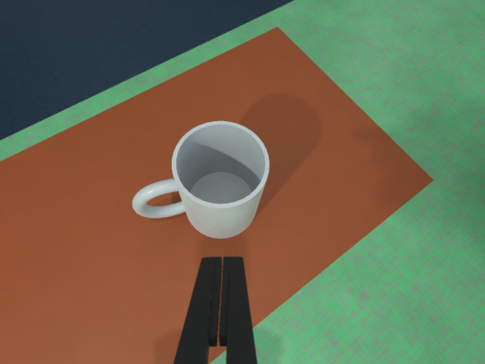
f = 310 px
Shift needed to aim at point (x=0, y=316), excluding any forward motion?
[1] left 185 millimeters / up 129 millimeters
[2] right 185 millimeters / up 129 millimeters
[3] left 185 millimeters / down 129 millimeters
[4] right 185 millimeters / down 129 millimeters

[3] left 185 millimeters / down 129 millimeters

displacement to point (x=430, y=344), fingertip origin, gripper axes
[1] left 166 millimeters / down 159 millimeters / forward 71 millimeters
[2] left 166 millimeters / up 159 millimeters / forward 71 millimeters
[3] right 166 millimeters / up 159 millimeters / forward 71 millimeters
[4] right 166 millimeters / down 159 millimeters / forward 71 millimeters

[4] right 166 millimeters / down 159 millimeters / forward 71 millimeters

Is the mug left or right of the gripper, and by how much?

left 17 millimeters

